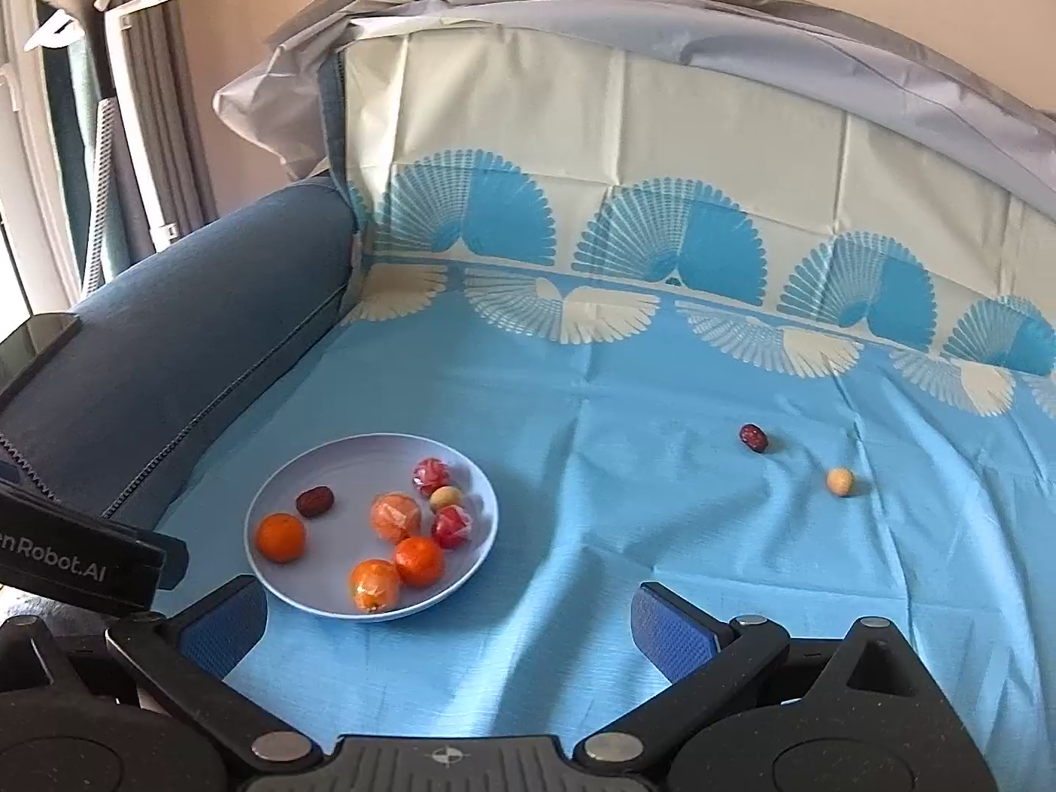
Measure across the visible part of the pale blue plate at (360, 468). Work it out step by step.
True size ≈ 19.8 cm
Opposite edges: (245, 527), (496, 527)
Size in the image = 496 - 245 = 251 px
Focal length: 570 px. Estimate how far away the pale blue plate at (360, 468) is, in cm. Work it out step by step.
Distance = focal length * true size / size in the image = 570 * 19.8 / 251 = 45.0 cm
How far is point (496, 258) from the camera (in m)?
0.765
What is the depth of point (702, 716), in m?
0.063
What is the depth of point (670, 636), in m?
0.108
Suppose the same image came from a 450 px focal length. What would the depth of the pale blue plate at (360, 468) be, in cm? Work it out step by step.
Distance = focal length * true size / size in the image = 450 * 19.8 / 251 = 35.5 cm
